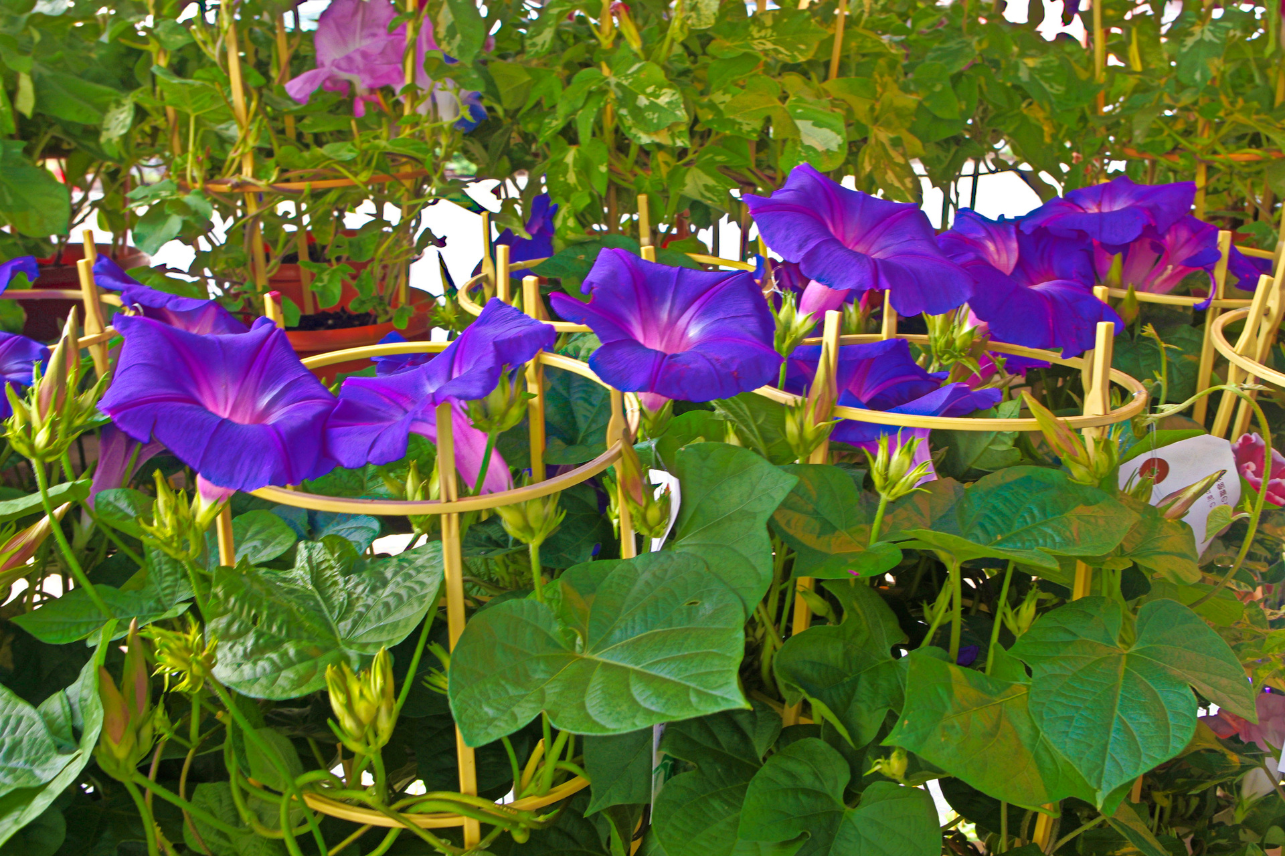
Work out how far the heart-shaped green leaf at column 603, row 652 is from the camera's viewpoint. Reply in plain English.
About 26.8 inches from the camera.
The bamboo stake at column 820, row 456 — depth? Reply in plain English.
Maybe 31.9 inches.
Along the camera's optical axis, how much farther is the plant label tag at column 1188, row 473 than point column 561, row 650? Reply in plain English.
5.8 inches.
